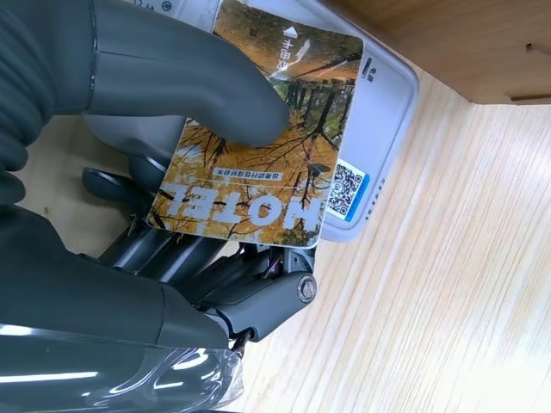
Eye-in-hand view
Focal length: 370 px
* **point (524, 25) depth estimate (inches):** 5.6
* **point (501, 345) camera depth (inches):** 12.3
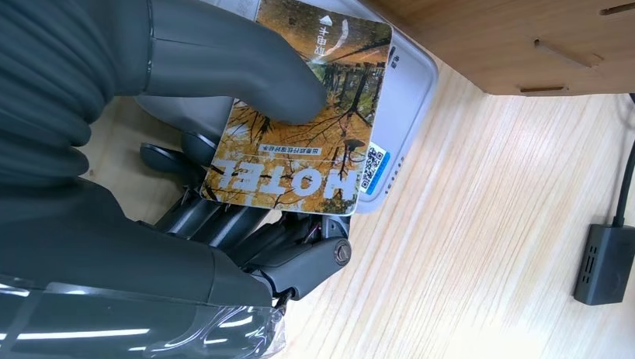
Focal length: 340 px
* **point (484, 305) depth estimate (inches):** 11.5
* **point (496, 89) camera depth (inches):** 8.9
